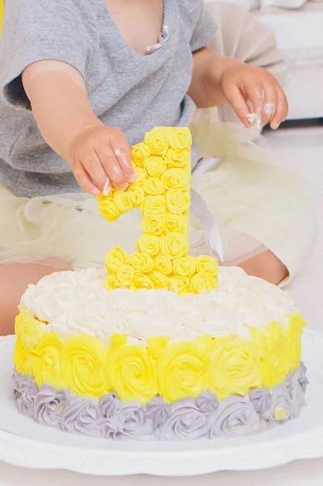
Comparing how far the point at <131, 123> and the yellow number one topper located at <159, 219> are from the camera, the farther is the point at <131, 123>.
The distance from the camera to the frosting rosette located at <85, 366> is 35.3 inches.
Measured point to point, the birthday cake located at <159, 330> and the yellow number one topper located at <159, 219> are 4.5 inches apart.
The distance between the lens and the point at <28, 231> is 51.2 inches.
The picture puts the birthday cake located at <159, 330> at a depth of 35.0 inches.
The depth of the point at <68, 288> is 38.0 inches.
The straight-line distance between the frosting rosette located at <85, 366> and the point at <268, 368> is 5.6 inches.
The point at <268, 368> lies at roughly 35.7 inches from the camera.
